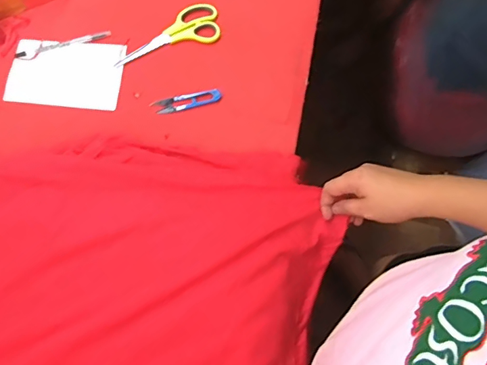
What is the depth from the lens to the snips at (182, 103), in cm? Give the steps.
Opposite edges: (156, 109), (222, 94)
True size across the view ≈ 10.5 cm
Apparent size = √((222 - 156)² + (109 - 94)²) = 68 px
Focal length ≈ 460 px
Depth = focal length · true size / apparent size = 460 · 10.5 / 68 = 71.0 cm
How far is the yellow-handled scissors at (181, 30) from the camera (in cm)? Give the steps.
Opposite edges: (117, 61), (220, 35)
True size across the view ≈ 17.5 cm
Apparent size = √((220 - 117)² + (61 - 35)²) = 106 px
Depth = focal length · true size / apparent size = 460 · 17.5 / 106 = 75.9 cm
